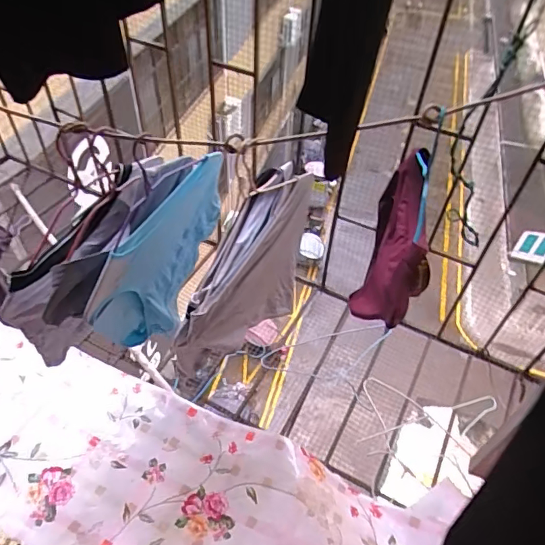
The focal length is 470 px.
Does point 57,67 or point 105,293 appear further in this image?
point 105,293

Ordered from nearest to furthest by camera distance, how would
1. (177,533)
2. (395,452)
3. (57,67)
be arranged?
(57,67), (177,533), (395,452)

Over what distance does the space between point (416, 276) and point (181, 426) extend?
2.040 ft

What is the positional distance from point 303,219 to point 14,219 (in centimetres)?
88.2

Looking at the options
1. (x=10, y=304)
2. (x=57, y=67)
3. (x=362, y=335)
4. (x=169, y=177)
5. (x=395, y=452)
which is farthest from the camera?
(x=362, y=335)

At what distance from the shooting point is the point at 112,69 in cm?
57.1

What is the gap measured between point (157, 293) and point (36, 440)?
44.4cm

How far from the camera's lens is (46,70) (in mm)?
586

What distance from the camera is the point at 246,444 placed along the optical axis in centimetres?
94.9

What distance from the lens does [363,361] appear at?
3.894 feet

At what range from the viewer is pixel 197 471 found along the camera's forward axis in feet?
3.071

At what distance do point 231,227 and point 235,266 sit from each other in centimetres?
8.5

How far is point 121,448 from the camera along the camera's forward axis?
3.179ft

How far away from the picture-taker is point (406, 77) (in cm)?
81.3

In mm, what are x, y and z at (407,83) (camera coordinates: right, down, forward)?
(237, -332, 825)

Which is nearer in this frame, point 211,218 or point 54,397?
point 211,218

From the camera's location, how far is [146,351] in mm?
1091

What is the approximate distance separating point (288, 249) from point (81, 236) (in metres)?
0.371

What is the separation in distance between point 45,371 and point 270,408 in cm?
53.7

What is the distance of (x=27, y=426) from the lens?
3.229 feet

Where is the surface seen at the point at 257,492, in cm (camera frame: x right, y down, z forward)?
(-2.7, 41.4, 88.1)

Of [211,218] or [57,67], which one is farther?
[211,218]

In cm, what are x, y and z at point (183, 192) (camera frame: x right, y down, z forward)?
(-15.4, -13.9, 81.3)
